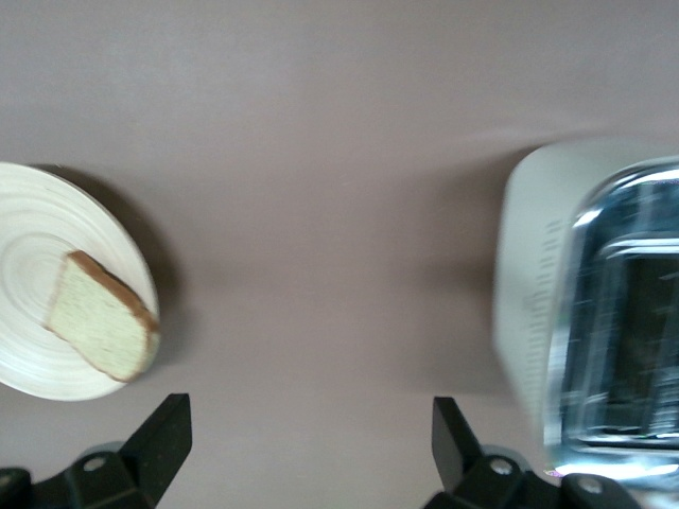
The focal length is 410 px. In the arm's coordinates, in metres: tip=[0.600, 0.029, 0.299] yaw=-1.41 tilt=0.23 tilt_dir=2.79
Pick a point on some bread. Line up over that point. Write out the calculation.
Bread: pixel (98, 315)
Spot straight below the gripper: (360, 226)
Error right in the picture ≈ -0.301 m
Error up in the picture ≈ -0.101 m
Picture right, in the arm's axes = (cos(yaw), sin(yaw)) = (cos(-1.41), sin(-1.41)) = (0.160, -0.987)
Picture up, in the arm's axes = (-sin(yaw), cos(yaw)) = (0.987, 0.160)
Move = error right × picture right + error up × picture up = -0.301 × (0.160, -0.987) + (-0.101) × (0.987, 0.160) = (-0.148, 0.281) m
Goal = tip + move = (0.600, 0.029) + (-0.148, 0.281) = (0.452, 0.310) m
Distance to move = √((-0.148)² + 0.281²) = 0.318 m
Lined up to begin with (within 0.02 m)? 0.318 ≥ 0.02, so no
